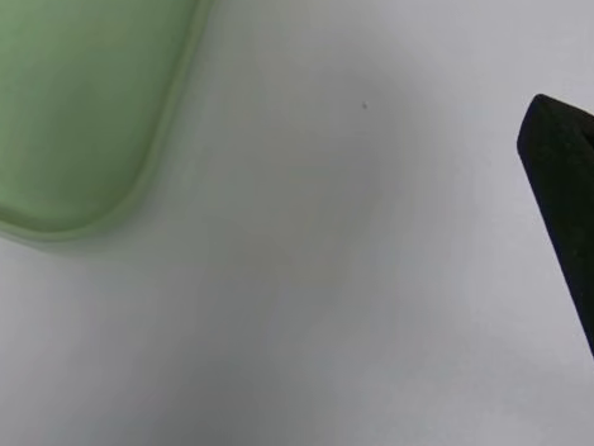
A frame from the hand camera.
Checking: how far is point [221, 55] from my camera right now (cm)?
26.9 centimeters
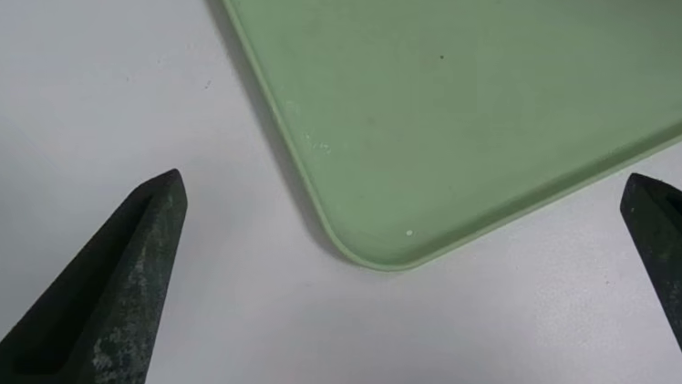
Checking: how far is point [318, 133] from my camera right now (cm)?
28.5 centimeters
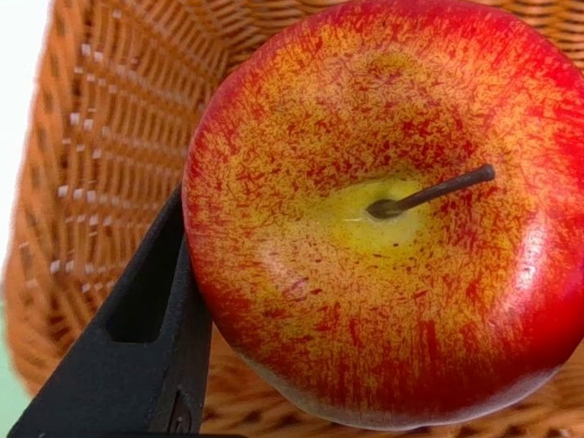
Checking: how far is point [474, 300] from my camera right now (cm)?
7.2 centimeters
